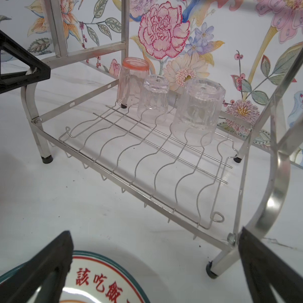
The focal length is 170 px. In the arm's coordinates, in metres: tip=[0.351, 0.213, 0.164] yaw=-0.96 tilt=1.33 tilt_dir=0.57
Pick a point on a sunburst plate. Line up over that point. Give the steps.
Sunburst plate: pixel (102, 283)
Spot straight below the gripper: (135, 291)
Error right in the image ≈ -0.035 m
Error up in the image ≈ 0.007 m
Image right, in the arm's axes = (cos(yaw), sin(yaw)) = (cos(-0.96), sin(-0.96)) = (0.574, -0.819)
Image up, in the arm's axes = (-sin(yaw), cos(yaw)) = (0.819, 0.574)
Move = error right × image right + error up × image up = -0.035 × (0.574, -0.819) + 0.007 × (0.819, 0.574) = (-0.014, 0.033) m
New position = tip + move = (0.351, 0.213) + (-0.014, 0.033) = (0.337, 0.246) m
Distance to move = √((-0.014)² + 0.033²) = 0.036 m
Already lined up (within 0.02 m)? 0.036 ≥ 0.02, so no
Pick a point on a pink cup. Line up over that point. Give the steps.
Pink cup: pixel (132, 81)
Spot straight below the gripper: (135, 291)
Error right in the image ≈ -0.035 m
Error up in the image ≈ 0.303 m
Image right, in the arm's axes = (cos(yaw), sin(yaw)) = (cos(-0.96), sin(-0.96)) = (0.574, -0.819)
Image up, in the arm's axes = (-sin(yaw), cos(yaw)) = (0.819, 0.574)
Move = error right × image right + error up × image up = -0.035 × (0.574, -0.819) + 0.303 × (0.819, 0.574) = (0.228, 0.203) m
New position = tip + move = (0.351, 0.213) + (0.228, 0.203) = (0.579, 0.416) m
Distance to move = √(0.228² + 0.203²) = 0.305 m
Already lined up (within 0.02 m)? 0.305 ≥ 0.02, so no
